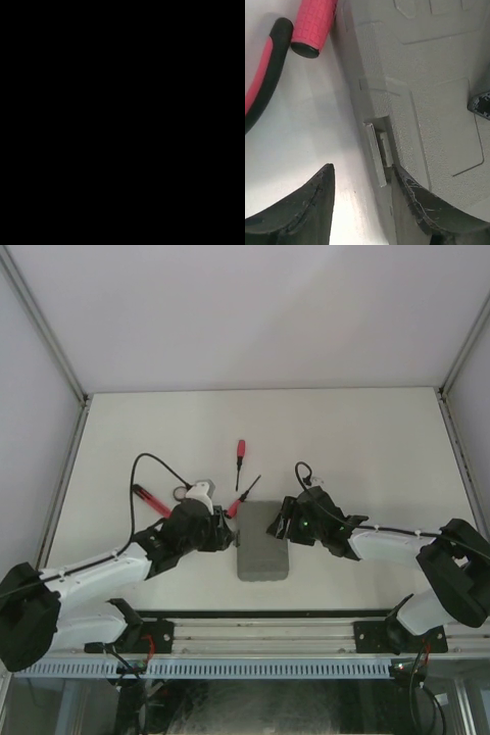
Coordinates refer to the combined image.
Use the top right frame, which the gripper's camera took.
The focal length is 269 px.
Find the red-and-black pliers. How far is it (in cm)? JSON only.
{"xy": [245, 111], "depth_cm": 16.1}
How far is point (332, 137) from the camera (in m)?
0.200
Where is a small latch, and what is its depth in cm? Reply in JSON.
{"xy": [378, 151], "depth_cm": 18.1}
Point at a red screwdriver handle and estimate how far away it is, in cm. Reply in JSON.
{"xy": [316, 11], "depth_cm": 17.0}
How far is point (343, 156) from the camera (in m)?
0.205
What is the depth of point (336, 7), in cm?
18.1
